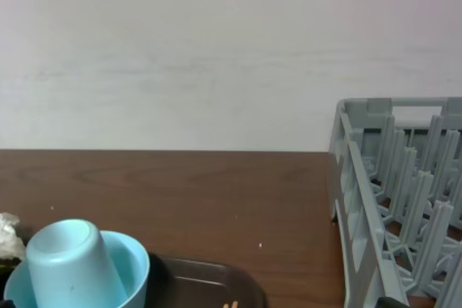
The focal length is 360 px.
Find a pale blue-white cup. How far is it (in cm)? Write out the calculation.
Pixel: (77, 287)
Opposite edges: (33, 288), (108, 256)
Size in the image = sqrt((108 - 33)^2 + (288 - 256)^2) = 82 px
Actual size: about 6.1 cm
Depth = focal length * actual size / size in the image = 360 * 6.1 / 82 = 26.8 cm
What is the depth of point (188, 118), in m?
0.614
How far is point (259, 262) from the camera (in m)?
0.372
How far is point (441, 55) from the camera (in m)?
0.489
